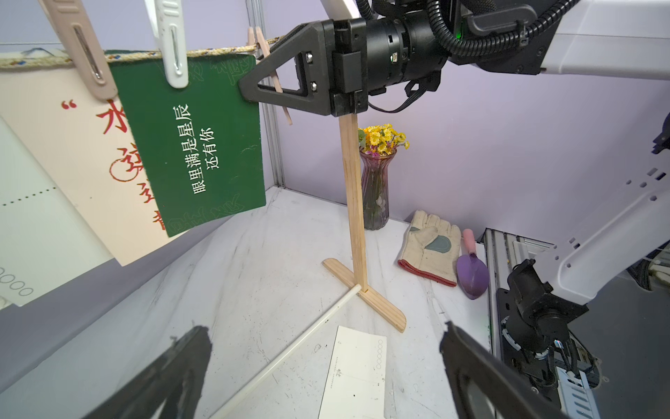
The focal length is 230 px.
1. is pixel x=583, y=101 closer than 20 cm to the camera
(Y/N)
N.
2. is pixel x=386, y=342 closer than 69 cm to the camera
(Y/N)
Y.
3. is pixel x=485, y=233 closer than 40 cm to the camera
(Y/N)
N.
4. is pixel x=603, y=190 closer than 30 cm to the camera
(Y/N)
N.
